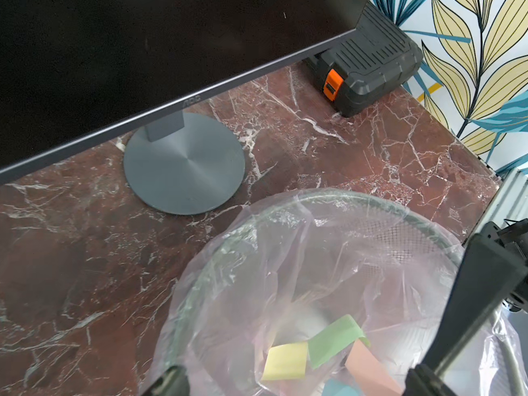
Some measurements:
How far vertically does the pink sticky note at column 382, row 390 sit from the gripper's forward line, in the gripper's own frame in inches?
down: 6.2

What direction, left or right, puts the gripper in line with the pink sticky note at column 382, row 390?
right

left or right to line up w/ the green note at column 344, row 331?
right

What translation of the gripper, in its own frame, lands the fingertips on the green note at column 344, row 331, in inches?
right: 2.0 / down: 5.5 / forward: 5.8

